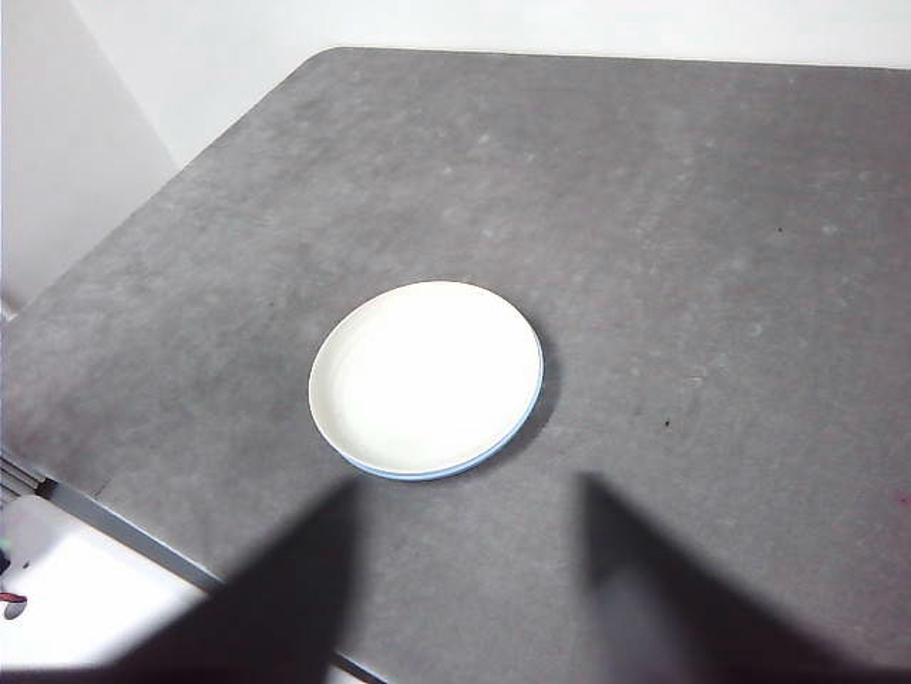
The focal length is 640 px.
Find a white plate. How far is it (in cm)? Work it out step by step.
Pixel: (424, 381)
Opposite edges: (343, 455), (508, 304)
Apparent size = sqrt((508 - 343)^2 + (455 - 304)^2) = 224 px
Actual size ≈ 19.8 cm
Distance = focal length * actual size / apparent size = 640 * 19.8 / 224 = 56.6 cm
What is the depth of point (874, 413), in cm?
46.9
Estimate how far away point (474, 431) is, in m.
0.527
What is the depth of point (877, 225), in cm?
57.7
